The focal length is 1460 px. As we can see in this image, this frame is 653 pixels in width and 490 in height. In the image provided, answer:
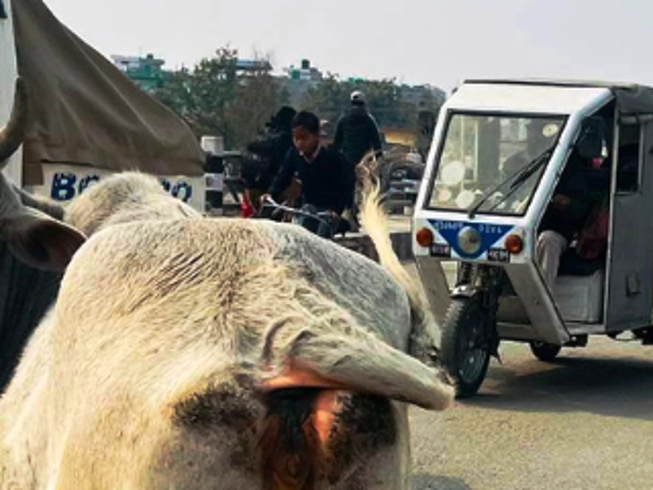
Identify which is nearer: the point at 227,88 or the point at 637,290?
the point at 637,290

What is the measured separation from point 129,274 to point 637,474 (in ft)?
18.7

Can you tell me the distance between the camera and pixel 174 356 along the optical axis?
211 centimetres

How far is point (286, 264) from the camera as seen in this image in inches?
91.5

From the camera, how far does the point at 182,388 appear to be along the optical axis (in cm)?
202

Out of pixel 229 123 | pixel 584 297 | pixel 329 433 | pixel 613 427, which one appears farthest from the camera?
pixel 229 123

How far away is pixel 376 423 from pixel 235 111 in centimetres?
3499

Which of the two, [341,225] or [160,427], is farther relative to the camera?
[341,225]

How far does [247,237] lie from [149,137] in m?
5.24

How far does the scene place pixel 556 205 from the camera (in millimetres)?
10880

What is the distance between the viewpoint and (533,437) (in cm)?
850

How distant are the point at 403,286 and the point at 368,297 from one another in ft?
0.89

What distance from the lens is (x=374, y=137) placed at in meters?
13.0

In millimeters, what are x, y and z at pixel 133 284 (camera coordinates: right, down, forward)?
(-299, 64, 2322)

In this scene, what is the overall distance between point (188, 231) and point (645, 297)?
8.94 metres

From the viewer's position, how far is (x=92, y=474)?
6.91ft

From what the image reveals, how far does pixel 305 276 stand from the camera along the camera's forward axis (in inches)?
91.0

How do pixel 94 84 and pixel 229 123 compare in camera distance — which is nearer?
pixel 94 84

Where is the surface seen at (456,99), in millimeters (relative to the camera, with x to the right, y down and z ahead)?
(964, -1075, 10890)

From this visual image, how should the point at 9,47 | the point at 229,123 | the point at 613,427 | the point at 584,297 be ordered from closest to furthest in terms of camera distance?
the point at 9,47 → the point at 613,427 → the point at 584,297 → the point at 229,123

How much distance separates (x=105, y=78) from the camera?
24.4 ft

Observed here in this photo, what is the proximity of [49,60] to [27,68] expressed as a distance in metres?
0.23

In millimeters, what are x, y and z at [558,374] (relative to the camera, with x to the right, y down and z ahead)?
(1790, 998, 11171)
